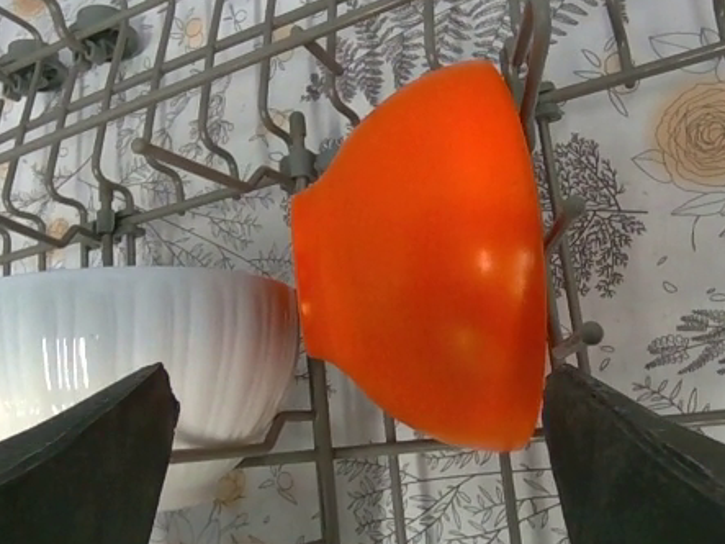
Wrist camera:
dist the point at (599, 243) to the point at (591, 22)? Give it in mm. 87 mm
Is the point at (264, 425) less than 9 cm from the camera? no
